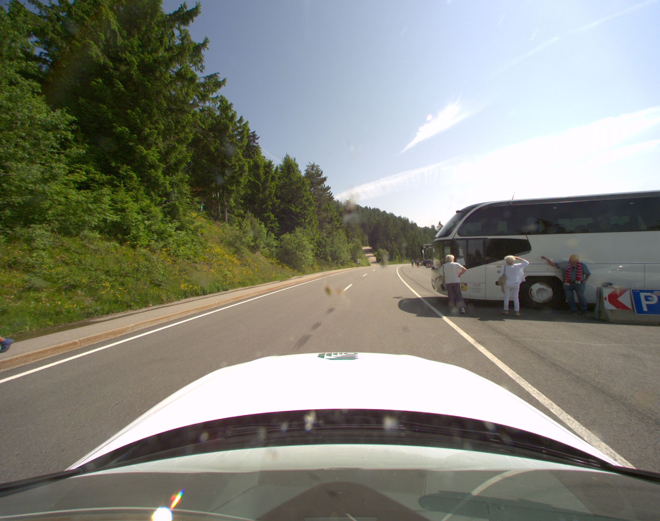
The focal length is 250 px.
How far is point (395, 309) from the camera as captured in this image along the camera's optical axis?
294 inches

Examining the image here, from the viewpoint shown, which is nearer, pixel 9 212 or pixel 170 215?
pixel 9 212

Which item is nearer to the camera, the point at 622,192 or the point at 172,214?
the point at 622,192

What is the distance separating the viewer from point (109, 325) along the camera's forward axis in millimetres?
5761

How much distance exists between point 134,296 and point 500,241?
1219cm

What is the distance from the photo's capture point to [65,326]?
6370 millimetres

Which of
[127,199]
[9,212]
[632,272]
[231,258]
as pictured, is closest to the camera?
[632,272]

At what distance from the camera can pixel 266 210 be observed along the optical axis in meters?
31.3

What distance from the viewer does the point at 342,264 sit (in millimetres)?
50698

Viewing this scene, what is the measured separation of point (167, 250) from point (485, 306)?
14385 millimetres

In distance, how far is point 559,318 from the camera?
623 centimetres

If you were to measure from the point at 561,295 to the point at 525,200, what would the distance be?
9.99 ft

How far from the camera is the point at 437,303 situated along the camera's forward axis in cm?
854

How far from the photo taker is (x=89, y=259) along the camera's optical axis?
8626 millimetres

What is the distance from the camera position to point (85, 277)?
25.9 ft

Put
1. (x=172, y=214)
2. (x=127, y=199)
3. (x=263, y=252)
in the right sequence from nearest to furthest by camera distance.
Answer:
(x=127, y=199)
(x=172, y=214)
(x=263, y=252)

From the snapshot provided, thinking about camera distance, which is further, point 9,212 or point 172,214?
point 172,214

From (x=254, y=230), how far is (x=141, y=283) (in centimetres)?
1477

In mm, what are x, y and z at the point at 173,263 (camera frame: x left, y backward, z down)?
(7964, -12197, 229)

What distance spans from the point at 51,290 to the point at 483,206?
12963 mm

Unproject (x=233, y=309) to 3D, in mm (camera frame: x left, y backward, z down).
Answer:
(3271, -7966, 1622)

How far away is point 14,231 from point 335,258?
133ft

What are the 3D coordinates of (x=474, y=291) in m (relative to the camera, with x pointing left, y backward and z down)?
(-4.45, -7.84, 1.02)
